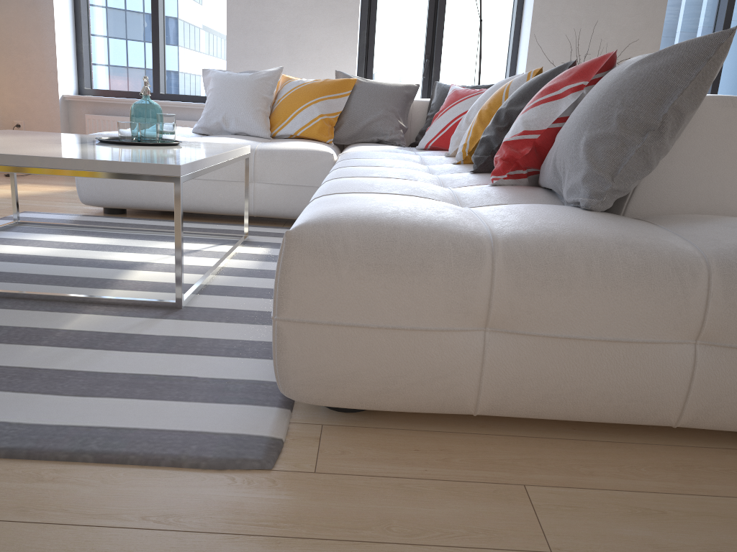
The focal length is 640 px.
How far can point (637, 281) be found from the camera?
1.21 metres

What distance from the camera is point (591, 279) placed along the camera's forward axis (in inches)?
47.4

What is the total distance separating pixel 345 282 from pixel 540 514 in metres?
0.52

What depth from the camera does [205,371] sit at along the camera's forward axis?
150 centimetres

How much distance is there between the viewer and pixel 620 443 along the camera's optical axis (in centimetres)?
132

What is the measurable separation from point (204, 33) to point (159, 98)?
657 millimetres

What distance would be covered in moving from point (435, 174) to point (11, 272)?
1572 millimetres

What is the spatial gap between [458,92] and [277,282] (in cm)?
278

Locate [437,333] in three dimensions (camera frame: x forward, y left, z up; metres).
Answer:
(1.22, -0.13, -0.11)

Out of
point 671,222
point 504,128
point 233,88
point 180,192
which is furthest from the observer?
point 233,88

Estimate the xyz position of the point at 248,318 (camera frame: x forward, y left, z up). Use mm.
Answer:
(1896, 356, -125)

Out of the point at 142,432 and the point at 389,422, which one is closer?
the point at 142,432

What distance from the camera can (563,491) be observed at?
1131 mm

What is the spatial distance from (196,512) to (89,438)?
1.00 feet

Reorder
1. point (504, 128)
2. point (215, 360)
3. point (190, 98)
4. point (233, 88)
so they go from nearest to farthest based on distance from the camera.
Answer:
point (215, 360) < point (504, 128) < point (233, 88) < point (190, 98)

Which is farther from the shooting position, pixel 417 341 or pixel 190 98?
pixel 190 98

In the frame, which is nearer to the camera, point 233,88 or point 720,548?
point 720,548

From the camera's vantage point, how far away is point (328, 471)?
115 cm

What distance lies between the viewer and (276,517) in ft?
3.31

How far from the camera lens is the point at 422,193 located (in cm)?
171

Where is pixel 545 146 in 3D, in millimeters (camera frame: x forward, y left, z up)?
(1887, -522, 384)

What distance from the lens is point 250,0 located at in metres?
4.79

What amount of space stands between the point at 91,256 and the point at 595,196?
190 centimetres
